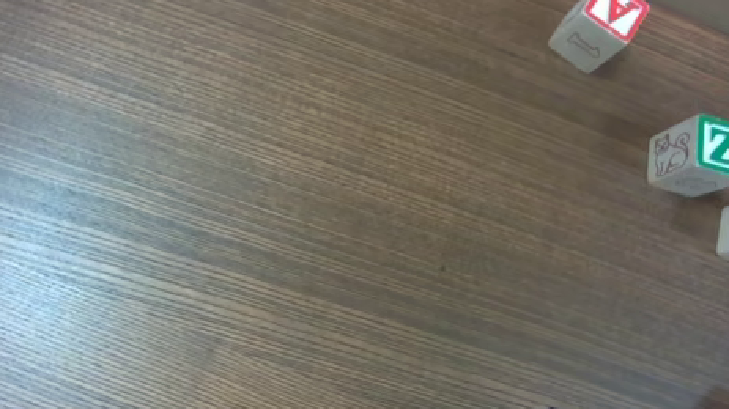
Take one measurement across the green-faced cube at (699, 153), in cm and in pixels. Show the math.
True size ~ 4.2 cm
Edges: (699, 115), (699, 194)
Size in pixels = 194 - 115 = 79 px
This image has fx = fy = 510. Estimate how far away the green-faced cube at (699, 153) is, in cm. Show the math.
Depth = focal length * true size / size in pixels = 510 * 4.2 / 79 = 27.1 cm
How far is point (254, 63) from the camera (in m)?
0.267
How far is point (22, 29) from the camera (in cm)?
25.5
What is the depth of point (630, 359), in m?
0.260
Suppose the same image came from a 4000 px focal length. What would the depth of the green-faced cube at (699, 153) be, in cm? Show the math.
Depth = focal length * true size / size in pixels = 4000 * 4.2 / 79 = 212.7 cm
